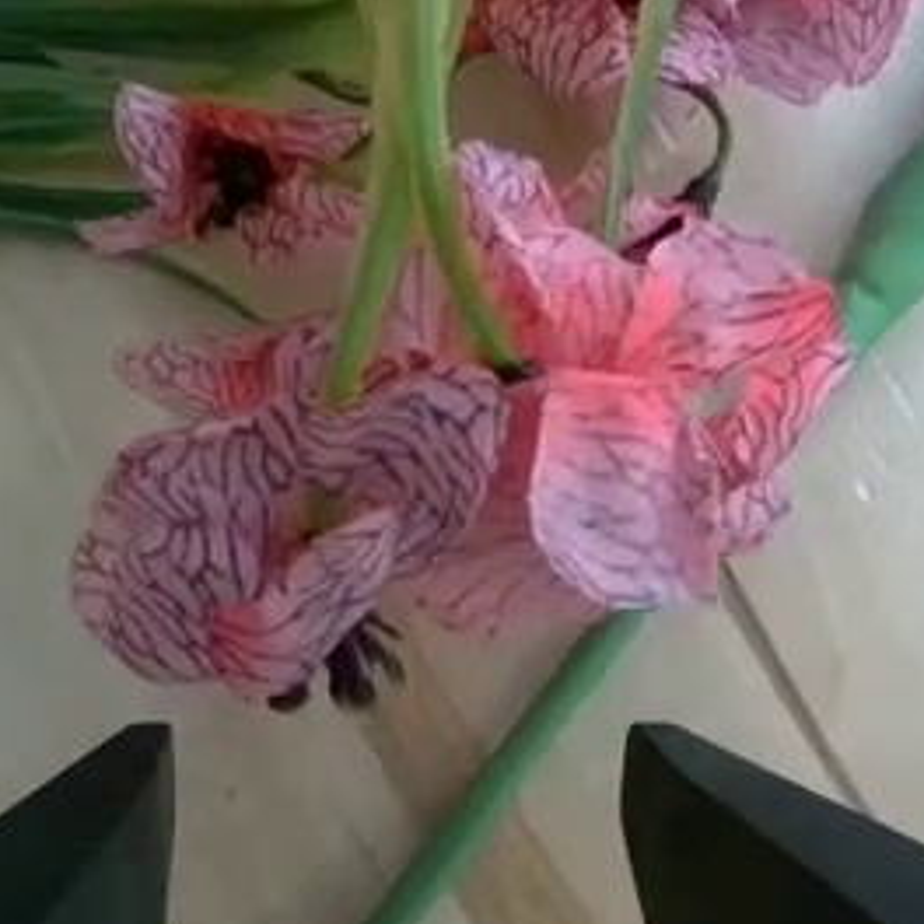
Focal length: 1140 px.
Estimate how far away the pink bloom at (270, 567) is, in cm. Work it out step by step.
Physical size ≈ 2.7 cm
Edge pixels: (239, 694), (328, 338)
Apparent size = √((328 - 239)² + (694 - 338)²) = 367 px
Distance = focal length × physical size / apparent size = 1140 × 2.7 / 367 = 8.4 cm
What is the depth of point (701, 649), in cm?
13.1
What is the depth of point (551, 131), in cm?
14.0
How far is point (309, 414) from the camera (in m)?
0.078
